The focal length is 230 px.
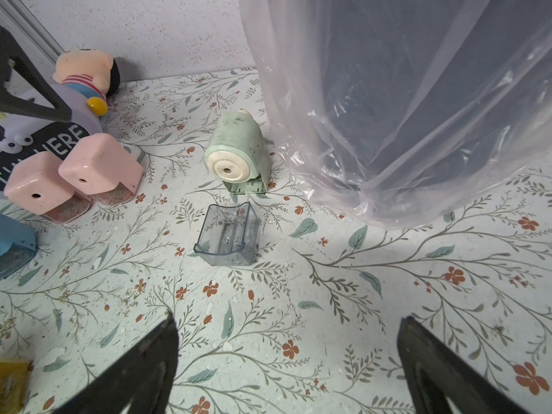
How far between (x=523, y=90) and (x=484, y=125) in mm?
22

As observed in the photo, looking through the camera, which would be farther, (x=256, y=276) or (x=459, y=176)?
(x=256, y=276)

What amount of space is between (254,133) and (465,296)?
0.26m

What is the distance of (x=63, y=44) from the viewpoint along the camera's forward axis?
62.1 cm

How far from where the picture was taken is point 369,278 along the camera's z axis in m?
0.23

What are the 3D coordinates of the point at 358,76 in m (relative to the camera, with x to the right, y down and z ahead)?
(0.051, -0.075, 0.139)

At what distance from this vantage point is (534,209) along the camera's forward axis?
217 millimetres

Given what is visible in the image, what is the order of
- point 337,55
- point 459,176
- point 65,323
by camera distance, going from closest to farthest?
point 337,55
point 459,176
point 65,323

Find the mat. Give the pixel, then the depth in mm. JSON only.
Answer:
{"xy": [319, 286], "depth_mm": 235}

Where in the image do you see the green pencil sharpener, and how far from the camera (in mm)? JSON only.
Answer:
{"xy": [237, 157], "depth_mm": 249}

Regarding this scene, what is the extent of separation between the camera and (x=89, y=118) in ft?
1.39

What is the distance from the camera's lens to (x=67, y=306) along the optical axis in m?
0.30

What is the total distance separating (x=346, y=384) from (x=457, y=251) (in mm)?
156

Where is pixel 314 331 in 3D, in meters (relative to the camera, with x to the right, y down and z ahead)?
(0.037, 0.108, 0.216)

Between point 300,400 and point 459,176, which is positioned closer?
point 459,176

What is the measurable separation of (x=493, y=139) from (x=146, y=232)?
378 millimetres

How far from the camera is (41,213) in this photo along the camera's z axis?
355 millimetres

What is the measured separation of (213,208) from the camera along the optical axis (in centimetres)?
29.2

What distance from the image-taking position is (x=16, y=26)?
0.57m
